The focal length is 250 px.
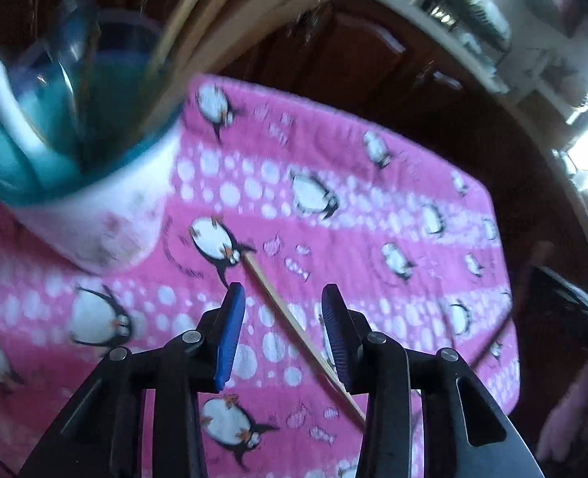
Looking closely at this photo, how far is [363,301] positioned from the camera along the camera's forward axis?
0.22 metres

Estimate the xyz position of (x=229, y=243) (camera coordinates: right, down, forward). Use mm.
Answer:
(-51, 3, 195)

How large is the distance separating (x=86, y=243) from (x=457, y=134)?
1.19m

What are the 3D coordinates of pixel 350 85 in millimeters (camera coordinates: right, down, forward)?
(181, -470, 654)

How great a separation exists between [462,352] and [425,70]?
798 mm

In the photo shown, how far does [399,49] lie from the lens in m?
0.53

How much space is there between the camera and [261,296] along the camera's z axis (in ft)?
0.61

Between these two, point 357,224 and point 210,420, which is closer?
point 210,420

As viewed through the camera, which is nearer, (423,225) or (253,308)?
(253,308)

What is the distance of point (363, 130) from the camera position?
27.4cm

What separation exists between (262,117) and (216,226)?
0.12m

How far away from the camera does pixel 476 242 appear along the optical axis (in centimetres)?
35.1

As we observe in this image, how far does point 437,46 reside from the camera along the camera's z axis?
0.51 meters

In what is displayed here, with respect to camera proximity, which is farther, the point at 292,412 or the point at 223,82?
the point at 223,82

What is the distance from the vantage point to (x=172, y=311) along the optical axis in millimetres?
154

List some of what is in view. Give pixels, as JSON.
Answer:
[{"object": "cup", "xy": [82, 169]}]

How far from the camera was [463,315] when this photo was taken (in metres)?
0.27

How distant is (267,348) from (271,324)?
0.062 ft
